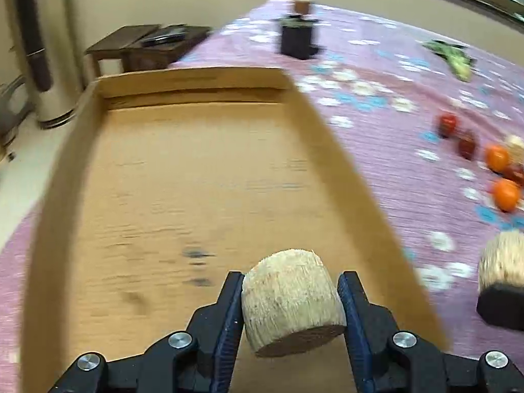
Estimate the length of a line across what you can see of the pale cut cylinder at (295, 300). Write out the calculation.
True span ≈ 3.3 cm
Endpoints: (244, 319), (335, 286)
Apparent span = √((335 - 244)² + (319 - 286)²) = 97 px
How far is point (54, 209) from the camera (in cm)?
15.6
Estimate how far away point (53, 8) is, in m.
1.102
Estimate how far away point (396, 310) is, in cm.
17.2
